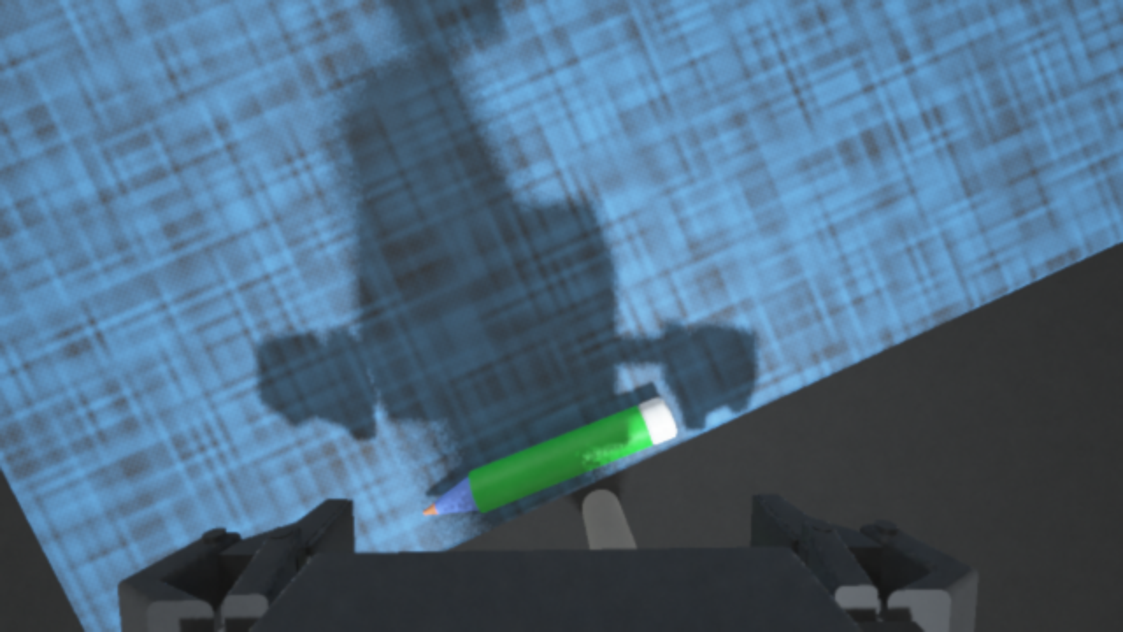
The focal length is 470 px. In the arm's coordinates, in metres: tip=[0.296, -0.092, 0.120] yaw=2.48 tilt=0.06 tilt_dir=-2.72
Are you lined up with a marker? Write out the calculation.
Marker: at (558, 459)
Spot straight below the gripper: (551, 482)
Error right in the image ≈ 0.002 m
Error up in the image ≈ 0.008 m
Image right, in the arm's axes = (cos(yaw), sin(yaw)) = (cos(2.48), sin(2.48)) = (-0.789, 0.614)
Image up, in the arm's axes = (-sin(yaw), cos(yaw)) = (-0.614, -0.789)
Move = error right × image right + error up × image up = 0.002 × (-0.789, 0.614) + 0.008 × (-0.614, -0.789) = (-0.006, -0.005) m
Target = tip + move = (0.296, -0.092) + (-0.006, -0.005) = (0.290, -0.097) m
Distance to move = √((-0.006)² + (-0.005)²) = 0.008 m
Lined up (within 0.02 m)? 0.008 < 0.02, so yes
